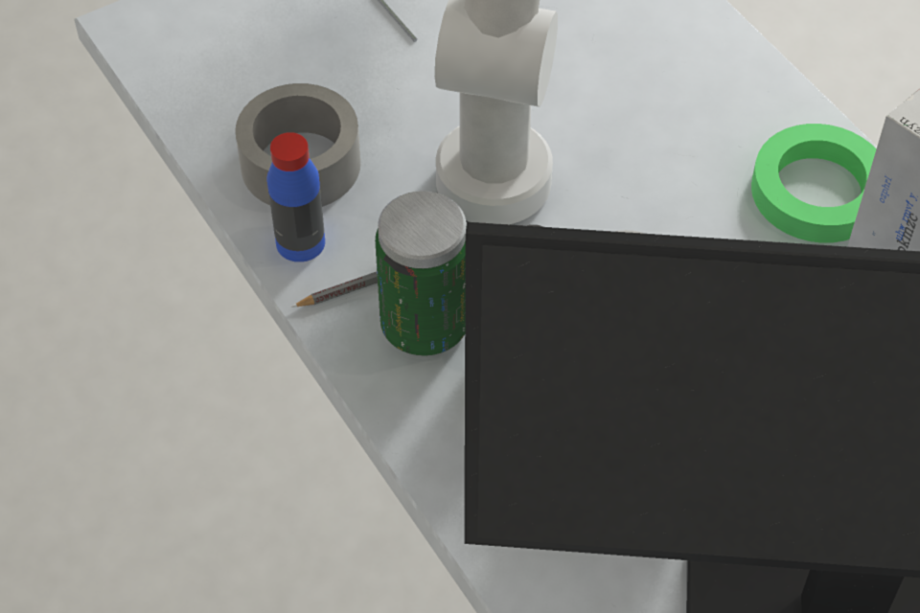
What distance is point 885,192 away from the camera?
131.5cm

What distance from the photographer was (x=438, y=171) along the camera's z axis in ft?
4.780

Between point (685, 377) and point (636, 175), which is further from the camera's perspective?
point (636, 175)

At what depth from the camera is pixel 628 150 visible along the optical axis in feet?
4.965

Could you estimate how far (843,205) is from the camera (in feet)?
4.740

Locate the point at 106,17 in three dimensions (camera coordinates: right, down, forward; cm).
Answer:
(-33.4, -27.3, 161.3)

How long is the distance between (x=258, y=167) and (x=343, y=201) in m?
0.084

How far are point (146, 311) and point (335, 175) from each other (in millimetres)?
1183

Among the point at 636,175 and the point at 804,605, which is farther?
the point at 636,175

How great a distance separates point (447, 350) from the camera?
4.519 feet

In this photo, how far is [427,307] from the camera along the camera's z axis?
52.08 inches

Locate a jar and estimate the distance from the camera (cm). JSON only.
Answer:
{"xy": [422, 272], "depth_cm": 129.0}

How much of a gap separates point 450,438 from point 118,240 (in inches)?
56.43

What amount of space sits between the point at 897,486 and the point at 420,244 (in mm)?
413

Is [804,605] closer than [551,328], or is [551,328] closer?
[551,328]

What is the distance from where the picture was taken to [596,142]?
151.9 centimetres

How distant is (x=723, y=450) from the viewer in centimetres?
103.0

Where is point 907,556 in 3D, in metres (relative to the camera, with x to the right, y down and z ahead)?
(0.292, 0.164, 1.115)
